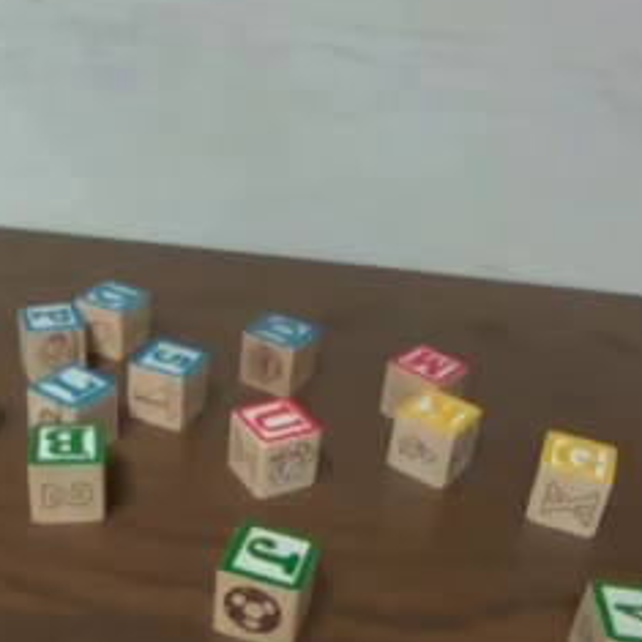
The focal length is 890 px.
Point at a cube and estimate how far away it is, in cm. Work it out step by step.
Pixel: (266, 572)
Endpoints: (249, 641), (279, 531)
Size in the image = √((279 − 249)² + (641 − 531)²) = 114 px
Real size ≈ 4.1 cm
Depth = focal length × real size ÷ size in the image = 890 × 4.1 ÷ 114 = 32.0 cm
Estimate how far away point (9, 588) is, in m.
0.337
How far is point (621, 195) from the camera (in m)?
0.578
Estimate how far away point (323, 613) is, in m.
0.337
